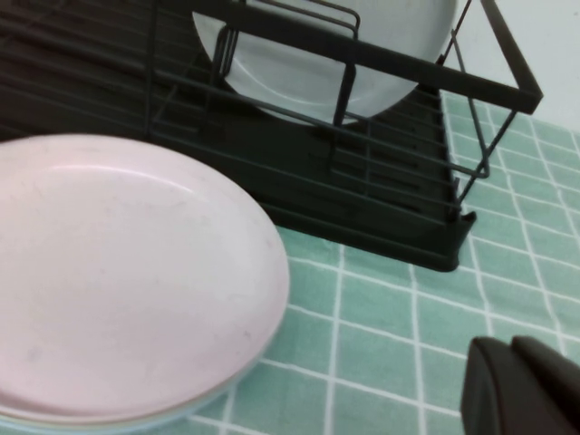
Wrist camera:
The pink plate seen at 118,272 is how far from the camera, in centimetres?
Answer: 29.4
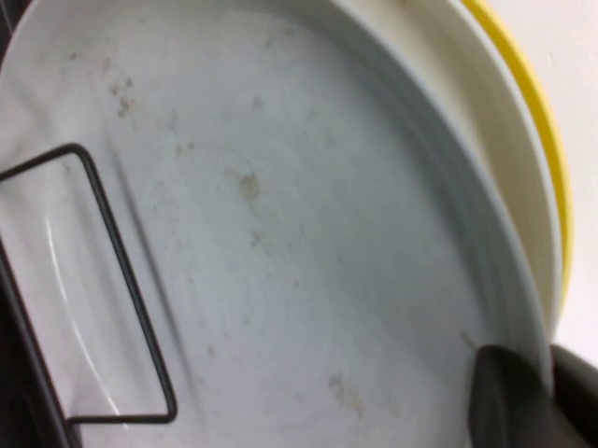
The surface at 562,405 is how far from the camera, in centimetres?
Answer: 9.8
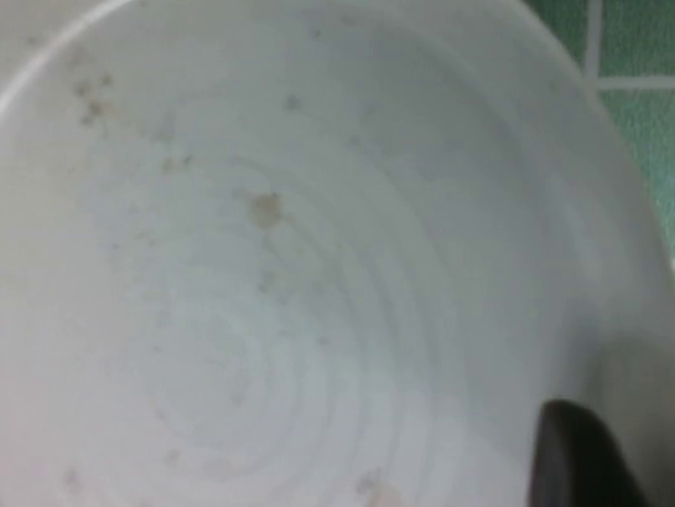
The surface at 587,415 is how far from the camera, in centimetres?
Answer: 10.8
